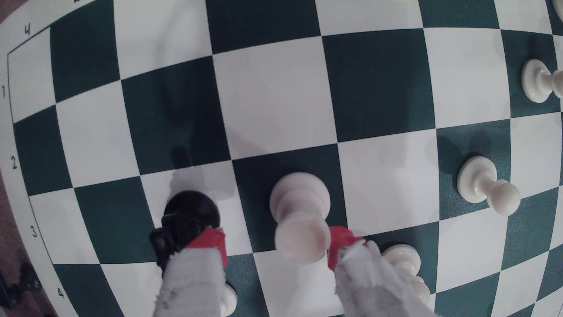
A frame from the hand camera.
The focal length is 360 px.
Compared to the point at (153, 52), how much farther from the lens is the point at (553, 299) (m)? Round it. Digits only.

0.04

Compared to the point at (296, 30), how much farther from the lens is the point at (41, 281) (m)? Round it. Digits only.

0.03

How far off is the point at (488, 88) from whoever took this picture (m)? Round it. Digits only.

0.12

